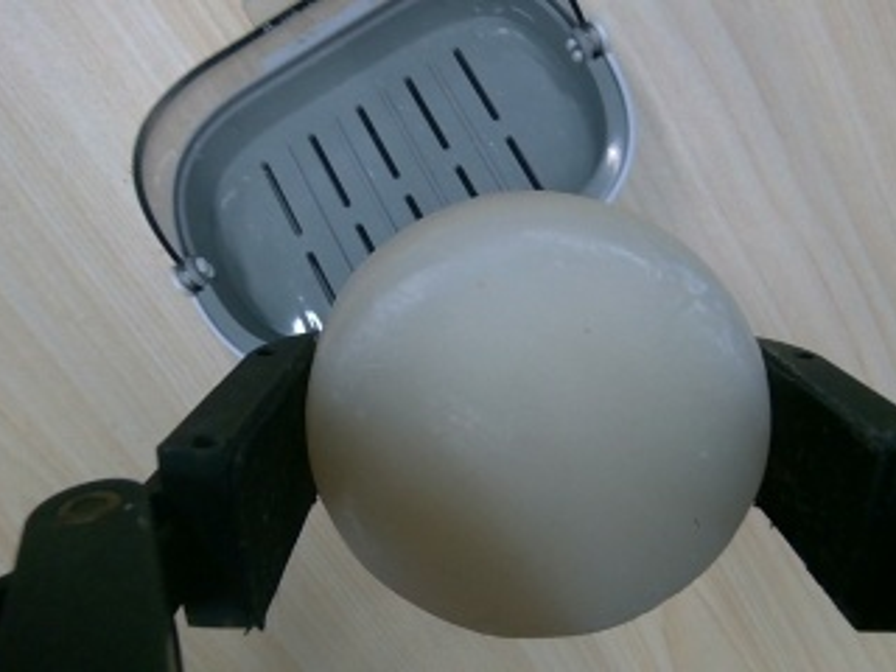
hey which is further back, the cream-white round soap ball at (x=539, y=390) or the grey oval holder at (x=379, y=110)
grey oval holder
How far should the jaws open to grab the cream-white round soap ball at (x=539, y=390), in cm?
6.2
